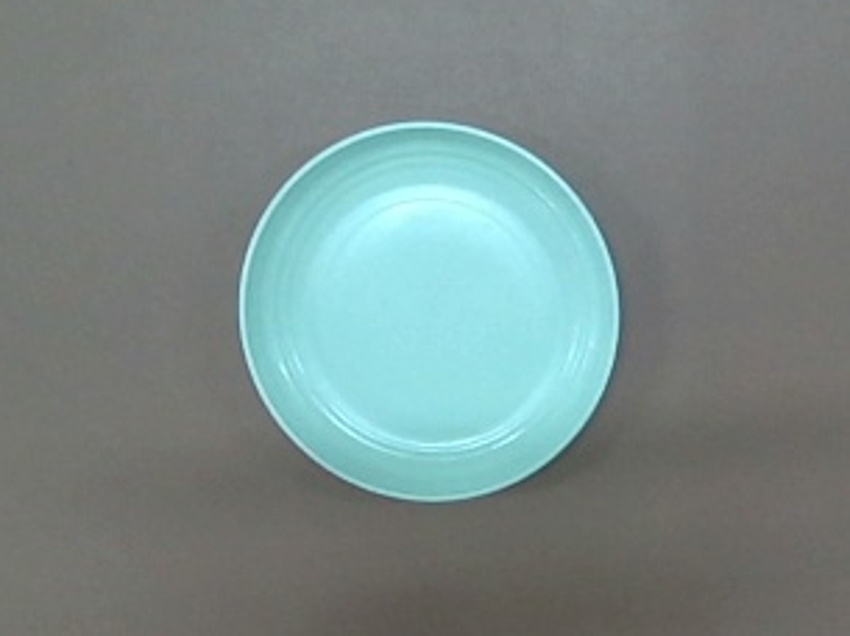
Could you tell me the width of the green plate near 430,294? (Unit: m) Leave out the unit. 0.197
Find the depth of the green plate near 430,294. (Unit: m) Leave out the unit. 0.583
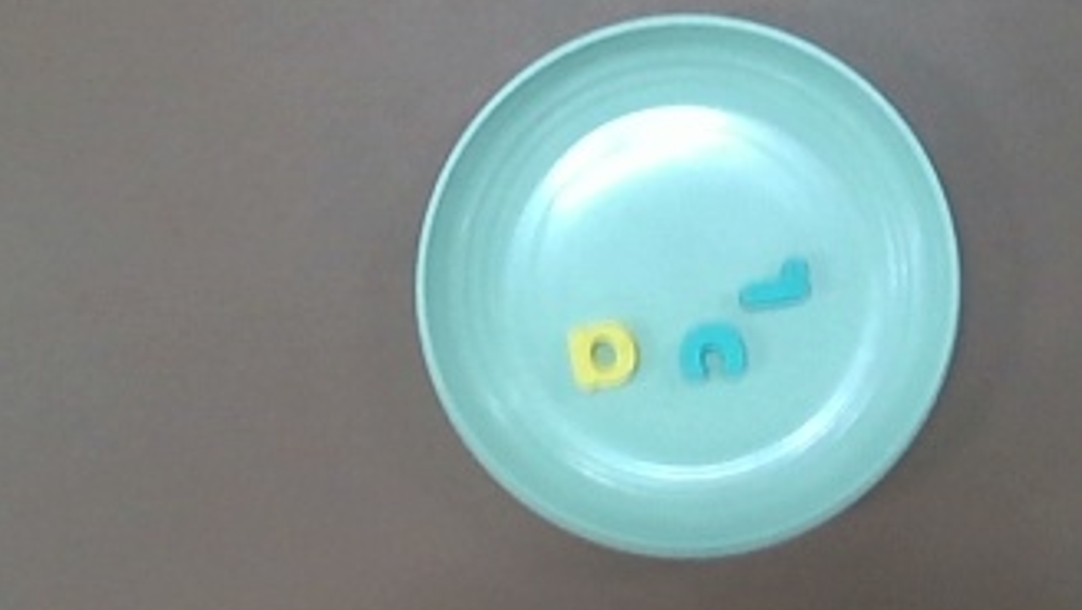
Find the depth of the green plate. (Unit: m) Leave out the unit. 0.486
